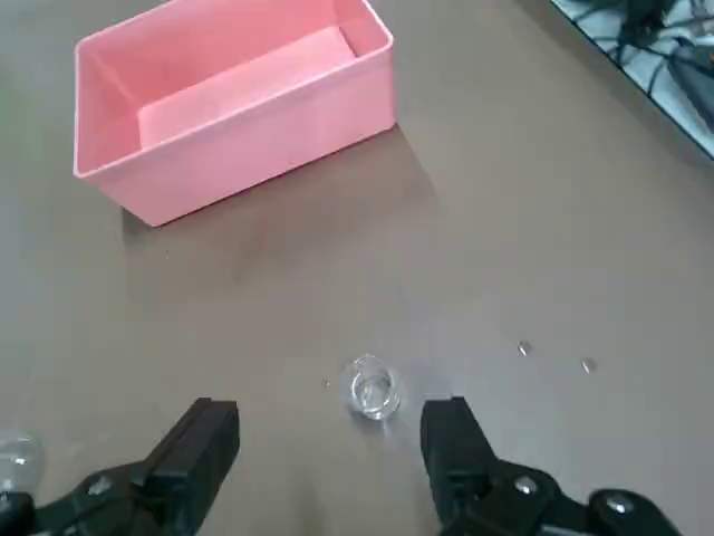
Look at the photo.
Estimate how far the spot at column 548, row 411 lies from the spot at column 573, row 68 in the physical scene.
Answer:
37.3 cm.
Is the spot at column 414, row 249 less than 60 cm out from the lens?
Answer:
Yes.
Say the depth of the spot at column 548, row 411.
Answer:
31.8 cm.
Give an estimate of the distance between the spot at column 228, row 208 and the spot at column 355, row 117.
Answer:
16.9 cm.
Any idea how far the spot at column 406, row 180 is from the spot at column 104, row 361?
Answer:
34.8 cm.
How far away does the spot at column 104, row 361 sit from the point where this was shot?
Answer:
41.6 cm.
